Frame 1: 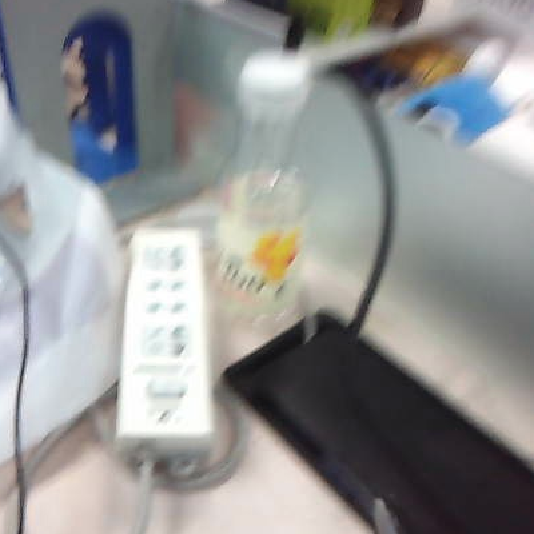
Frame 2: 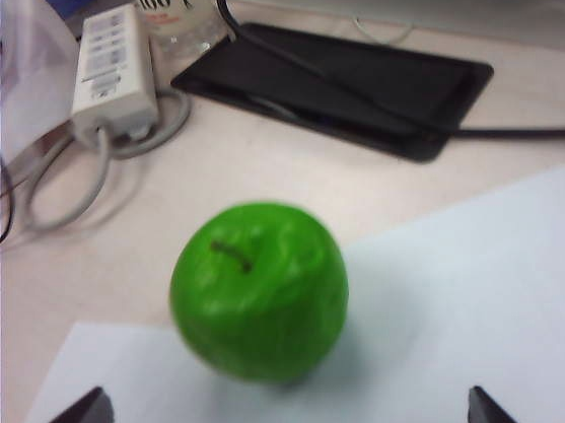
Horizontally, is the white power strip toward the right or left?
Left
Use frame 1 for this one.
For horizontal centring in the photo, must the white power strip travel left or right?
Right
